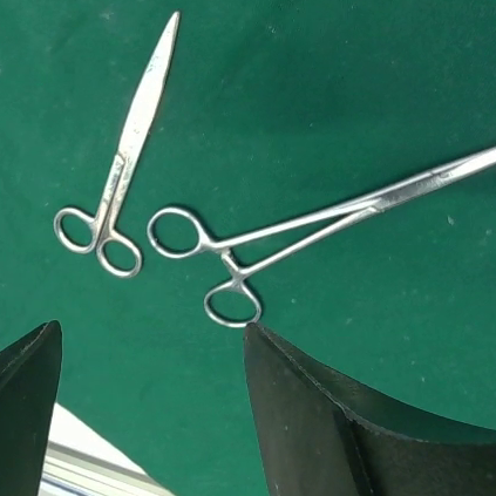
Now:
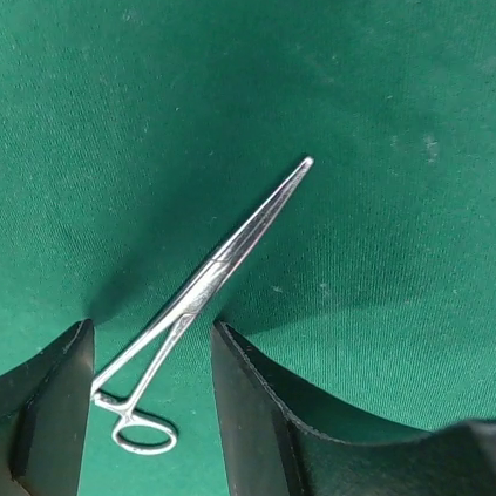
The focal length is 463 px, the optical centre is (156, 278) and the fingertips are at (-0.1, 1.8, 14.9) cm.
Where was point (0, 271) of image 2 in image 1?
[250, 105]
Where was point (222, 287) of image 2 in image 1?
[416, 199]
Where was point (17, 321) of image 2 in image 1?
[219, 157]
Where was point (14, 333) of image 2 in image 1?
[206, 166]
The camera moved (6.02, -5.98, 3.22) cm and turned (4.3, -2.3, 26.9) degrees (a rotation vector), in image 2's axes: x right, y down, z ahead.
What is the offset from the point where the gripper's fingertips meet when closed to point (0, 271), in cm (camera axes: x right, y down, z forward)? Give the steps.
In image 1: (250, 105)
Lens distortion: small
With the camera's turn undone = (250, 105) rotated by (-4.3, 2.3, -26.9) degrees = (187, 114)
Disparity in x = 187 - 0 = 187 px
Pixels from centre = 187 - 156 = 31 px
Depth = (focal length * move right - pixels from centre * move ahead) / disparity = (463 * 6.02 - 31 * 3.22) / 187 = (2787.26 - 99.82) / 187 = 2687.44 / 187 = 14.4 cm
Right of the camera = (x - centre x) * depth / focal length = (0 - 156) * 14.4 / 463 = -4.9 cm
Down from the camera = (y - centre y) * depth / focal length = (271 - 278) * 14.4 / 463 = -0.2 cm
From the fingertips = (right, down, depth) - fingertips = (-4.9, -0.2, 14.4) - (-0.1, 1.8, 14.9) = (-4.8, -2.0, -0.5) cm
Between the fingers? maybe
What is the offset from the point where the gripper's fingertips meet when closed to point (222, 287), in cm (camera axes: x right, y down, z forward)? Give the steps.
In image 1: (416, 199)
Lens distortion: small
With the camera's turn undone = (416, 199) rotated by (-4.3, 2.3, -26.9) degrees = (378, 119)
Disparity in y = 119 - 287 = -168 px
Pixels from centre = 119 - 278 = -159 px
Depth = (focal length * move down - pixels from centre * move ahead) / disparity = (463 * (-5.98) - (-159) * 3.22) / (-168) = (-2768.74 - (-511.98)) / (-168) = -2256.76 / (-168) = 13.4 cm
Right of the camera = (x - centre x) * depth / focal length = (222 - 156) * 13.4 / 463 = 1.9 cm
Down from the camera = (y - centre y) * depth / focal length = (287 - 278) * 13.4 / 463 = 0.3 cm
From the fingertips = (right, down, depth) - fingertips = (1.9, 0.3, 13.4) - (-0.1, 1.8, 14.9) = (2.0, -1.5, -1.5) cm
Between the fingers? no
